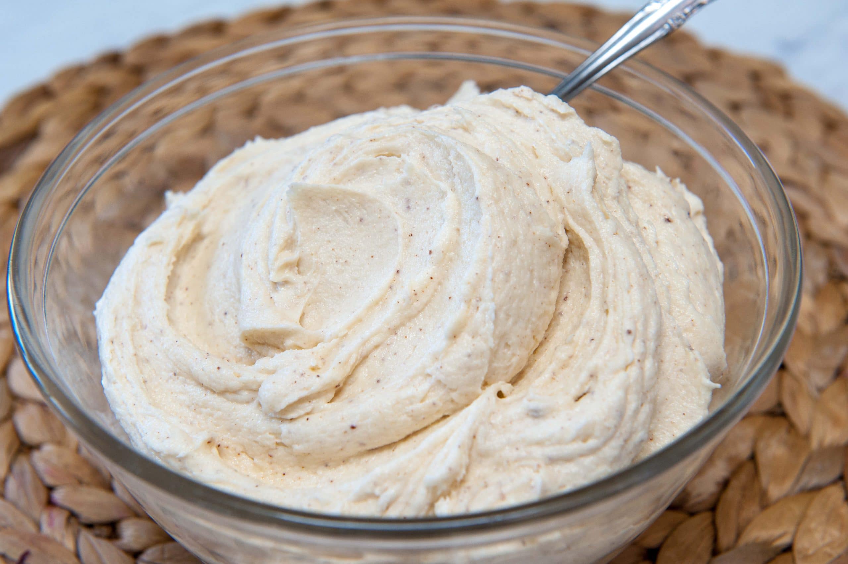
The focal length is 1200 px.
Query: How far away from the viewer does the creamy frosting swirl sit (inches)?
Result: 11.3 in
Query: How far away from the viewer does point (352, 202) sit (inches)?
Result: 12.2 in
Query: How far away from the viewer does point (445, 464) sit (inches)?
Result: 10.4 in
